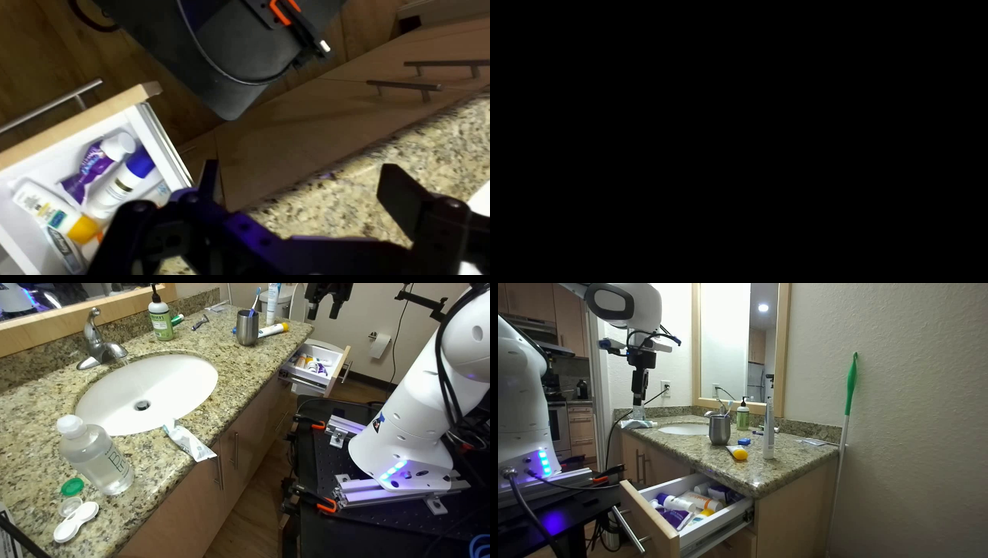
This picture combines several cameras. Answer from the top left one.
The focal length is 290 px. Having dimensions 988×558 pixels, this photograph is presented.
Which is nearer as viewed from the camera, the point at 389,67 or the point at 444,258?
the point at 444,258

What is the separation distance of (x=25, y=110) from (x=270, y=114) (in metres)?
0.879

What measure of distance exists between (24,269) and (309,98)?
29.18 inches

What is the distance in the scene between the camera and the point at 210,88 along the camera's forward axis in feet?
1.388

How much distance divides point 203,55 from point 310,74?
871 mm

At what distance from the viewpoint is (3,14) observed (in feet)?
3.223

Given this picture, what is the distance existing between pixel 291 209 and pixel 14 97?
113.7 cm

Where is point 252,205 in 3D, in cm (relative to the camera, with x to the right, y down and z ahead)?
(0.9, 8.3, 35.8)

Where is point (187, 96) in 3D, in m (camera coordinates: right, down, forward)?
(-0.221, -0.157, 1.132)

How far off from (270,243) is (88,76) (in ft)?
3.805

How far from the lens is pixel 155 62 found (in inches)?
42.77

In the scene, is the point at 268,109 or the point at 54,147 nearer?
the point at 54,147

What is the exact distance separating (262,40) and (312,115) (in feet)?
0.943

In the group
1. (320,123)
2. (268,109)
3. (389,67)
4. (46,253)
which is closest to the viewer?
(46,253)

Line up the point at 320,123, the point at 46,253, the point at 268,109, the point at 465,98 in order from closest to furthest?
the point at 465,98
the point at 46,253
the point at 320,123
the point at 268,109

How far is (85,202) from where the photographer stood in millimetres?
446

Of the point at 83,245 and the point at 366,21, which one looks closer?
the point at 83,245

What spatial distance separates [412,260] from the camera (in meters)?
0.076

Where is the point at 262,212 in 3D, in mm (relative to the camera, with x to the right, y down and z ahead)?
(21, 88, 344)

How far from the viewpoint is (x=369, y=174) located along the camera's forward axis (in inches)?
13.89

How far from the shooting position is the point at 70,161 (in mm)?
445

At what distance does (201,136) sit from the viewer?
1.095 m

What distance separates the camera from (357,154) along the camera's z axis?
36.5cm
